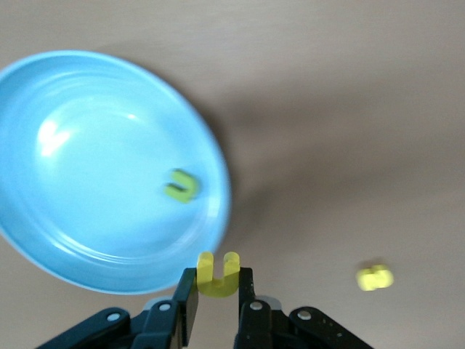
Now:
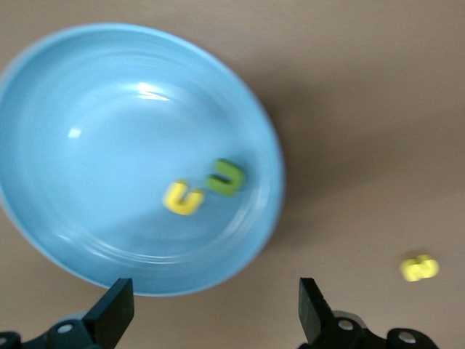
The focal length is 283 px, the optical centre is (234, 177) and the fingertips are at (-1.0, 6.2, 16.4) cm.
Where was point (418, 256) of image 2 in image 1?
[374, 266]
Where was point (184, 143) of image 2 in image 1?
[145, 155]
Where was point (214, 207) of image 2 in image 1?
[174, 213]
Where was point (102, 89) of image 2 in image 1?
[71, 106]
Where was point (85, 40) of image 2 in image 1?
[48, 64]
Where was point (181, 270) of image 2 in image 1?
[148, 270]
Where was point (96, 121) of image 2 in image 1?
[69, 134]
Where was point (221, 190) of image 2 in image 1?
[178, 198]
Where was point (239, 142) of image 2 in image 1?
[191, 154]
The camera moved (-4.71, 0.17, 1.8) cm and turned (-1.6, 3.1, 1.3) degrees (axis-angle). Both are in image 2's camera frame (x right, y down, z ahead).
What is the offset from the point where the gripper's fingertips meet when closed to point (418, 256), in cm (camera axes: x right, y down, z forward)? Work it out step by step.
Same point in image 1: (374, 266)
Lens distortion: small
With the camera's turn undone = (374, 266) rotated by (1.6, -3.1, -1.3) degrees = (356, 252)
Disparity in x = 356 - 418 = -62 px
Pixels from centre = 356 - 234 = 122 px
Depth = (focal length · move right - pixels from centre · move ahead) / disparity = (283 · (-4.71) - 122 · 1.8) / (-62) = (-1332.93 - 219.6) / (-62) = -1552.53 / (-62) = 25.0 cm
Right of the camera ≈ 16.5 cm
Down from the camera ≈ 7.1 cm
Offset = (right, down, depth) - fingertips = (16.5, 7.1, 25.0) - (-1.0, 6.2, 16.4) = (17.5, 0.9, 8.6) cm
Would closing now pinch that exact spot? no
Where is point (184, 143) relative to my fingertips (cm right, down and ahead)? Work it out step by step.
Same point in image 1: (145, 155)
Lens distortion: small
With the camera's turn undone = (145, 155) rotated by (1.6, -3.1, -1.3) degrees = (127, 149)
Disparity in x = 127 - 184 = -57 px
Pixels from centre = 127 - 234 = -107 px
Depth = (focal length · move right - pixels from centre · move ahead) / disparity = (283 · (-4.71) - (-107) · 1.8) / (-57) = (-1332.93 - (-192.6)) / (-57) = -1140.33 / (-57) = 20.0 cm
Right of the camera = (x - centre x) · depth / focal length = (184 - 234) · 20.0 / 283 = -3.5 cm
Down from the camera = (y - centre y) · depth / focal length = (143 - 177) · 20.0 / 283 = -2.4 cm
Offset = (right, down, depth) - fingertips = (-3.5, -2.4, 20.0) - (-1.0, 6.2, 16.4) = (-2.5, -8.6, 3.6) cm
Would closing now pinch that exact spot? no
